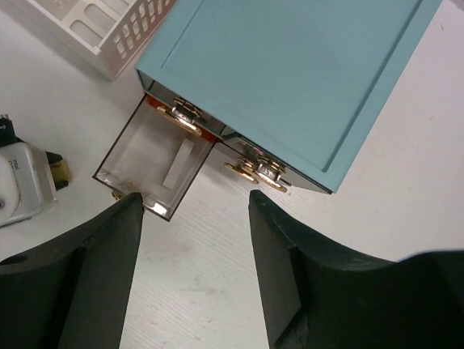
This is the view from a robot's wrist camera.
**Question:** In a straight line, how far is the open drawer from the fingertips in centimeters?
**Answer:** About 21.1 centimetres

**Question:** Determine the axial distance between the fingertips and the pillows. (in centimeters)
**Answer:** Not in view

